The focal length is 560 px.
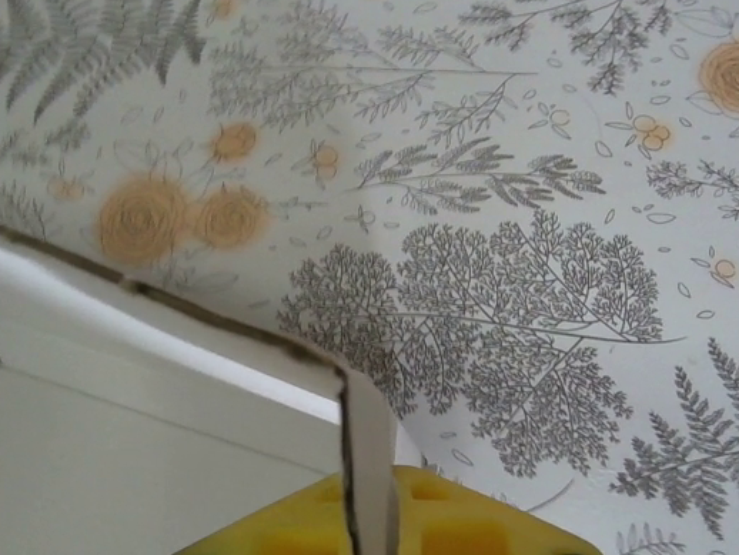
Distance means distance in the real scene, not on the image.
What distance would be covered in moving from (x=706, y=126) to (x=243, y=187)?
20.9 centimetres

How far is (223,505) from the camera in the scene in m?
0.221

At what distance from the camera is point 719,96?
0.247 metres

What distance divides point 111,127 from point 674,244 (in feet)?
0.864

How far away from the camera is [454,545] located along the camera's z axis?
0.236 ft

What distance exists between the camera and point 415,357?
8.89 inches

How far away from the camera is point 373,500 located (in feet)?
0.254

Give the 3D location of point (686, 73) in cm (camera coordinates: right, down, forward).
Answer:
(14.5, -9.3, 25.2)

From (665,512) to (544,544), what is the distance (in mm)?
170

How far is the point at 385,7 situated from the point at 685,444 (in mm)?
238

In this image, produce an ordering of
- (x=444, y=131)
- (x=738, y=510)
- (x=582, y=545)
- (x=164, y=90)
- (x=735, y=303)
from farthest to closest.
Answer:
(x=164, y=90), (x=444, y=131), (x=735, y=303), (x=738, y=510), (x=582, y=545)

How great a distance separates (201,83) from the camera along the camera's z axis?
0.275 meters

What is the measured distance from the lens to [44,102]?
281 mm

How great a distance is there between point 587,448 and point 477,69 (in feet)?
0.574

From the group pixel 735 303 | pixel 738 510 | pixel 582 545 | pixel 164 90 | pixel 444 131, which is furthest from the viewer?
pixel 164 90

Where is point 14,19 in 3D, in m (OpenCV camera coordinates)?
(-0.191, -0.139, 0.299)

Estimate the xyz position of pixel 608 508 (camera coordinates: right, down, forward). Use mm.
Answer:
(88, 85, 203)

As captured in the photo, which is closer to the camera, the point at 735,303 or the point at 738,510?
the point at 738,510

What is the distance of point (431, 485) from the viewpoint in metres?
0.082

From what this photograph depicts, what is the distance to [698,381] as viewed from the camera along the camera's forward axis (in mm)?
213

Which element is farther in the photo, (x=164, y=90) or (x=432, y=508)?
(x=164, y=90)

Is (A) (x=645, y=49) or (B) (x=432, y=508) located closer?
(B) (x=432, y=508)

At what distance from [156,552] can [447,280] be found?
0.157 metres
